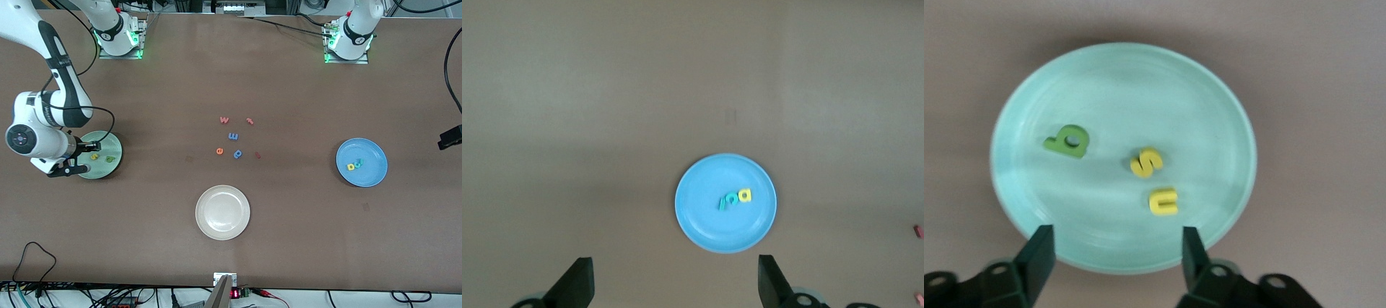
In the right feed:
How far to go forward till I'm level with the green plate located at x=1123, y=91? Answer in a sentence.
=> Depth-wise, along the approach, the green plate located at x=1123, y=91 lies in front of the fingers by 72 mm.
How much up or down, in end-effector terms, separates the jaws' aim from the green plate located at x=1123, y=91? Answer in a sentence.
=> In end-effector coordinates, the vertical delta from the gripper's pointing axis to the green plate located at x=1123, y=91 is 82 mm up.
